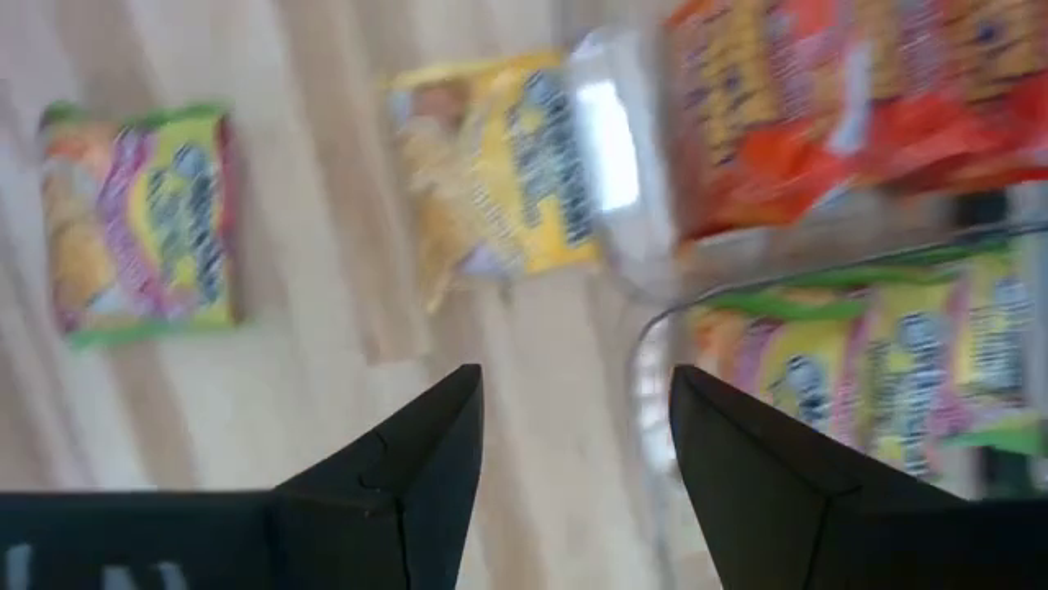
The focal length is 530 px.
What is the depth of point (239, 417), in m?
0.37
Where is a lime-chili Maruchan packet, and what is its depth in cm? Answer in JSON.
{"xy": [136, 190], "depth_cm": 30.1}
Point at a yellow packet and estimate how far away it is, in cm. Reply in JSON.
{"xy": [482, 113], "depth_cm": 29.6}
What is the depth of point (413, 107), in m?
0.30
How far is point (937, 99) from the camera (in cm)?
25.9
